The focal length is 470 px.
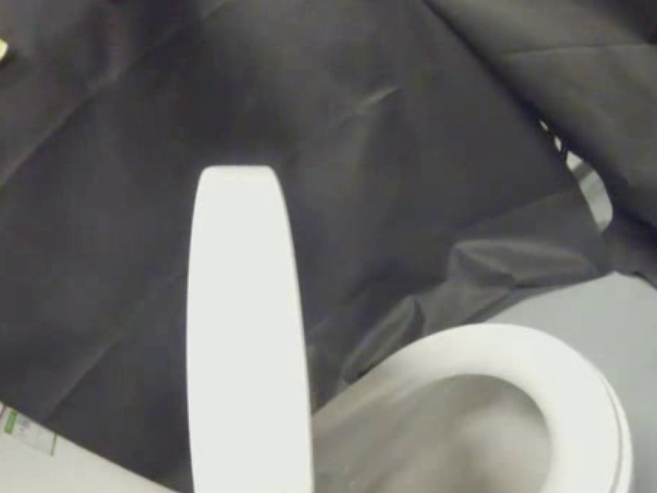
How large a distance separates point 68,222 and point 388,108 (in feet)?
2.219

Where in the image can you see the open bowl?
(450, 450)

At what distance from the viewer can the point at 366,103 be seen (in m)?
0.922

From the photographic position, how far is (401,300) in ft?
3.699

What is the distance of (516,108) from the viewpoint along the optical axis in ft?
3.126

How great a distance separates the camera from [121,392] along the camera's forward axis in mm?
884

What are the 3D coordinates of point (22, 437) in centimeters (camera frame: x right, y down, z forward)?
(-32.5, 20.9, 36.7)

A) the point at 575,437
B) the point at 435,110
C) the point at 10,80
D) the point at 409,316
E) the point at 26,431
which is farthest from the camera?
the point at 409,316

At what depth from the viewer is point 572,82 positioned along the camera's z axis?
674 mm

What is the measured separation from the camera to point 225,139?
2.861 ft

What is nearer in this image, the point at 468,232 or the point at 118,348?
the point at 118,348

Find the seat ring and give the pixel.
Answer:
(587, 464)

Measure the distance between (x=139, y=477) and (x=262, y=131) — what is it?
732 mm

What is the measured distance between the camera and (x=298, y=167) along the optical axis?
94.7 cm

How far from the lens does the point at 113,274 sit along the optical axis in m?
0.833

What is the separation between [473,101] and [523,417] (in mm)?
782

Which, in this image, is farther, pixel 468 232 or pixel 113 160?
pixel 468 232

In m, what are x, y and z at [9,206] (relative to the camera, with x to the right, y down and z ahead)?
(-0.579, -0.120, 0.707)

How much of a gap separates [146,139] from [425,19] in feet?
2.052
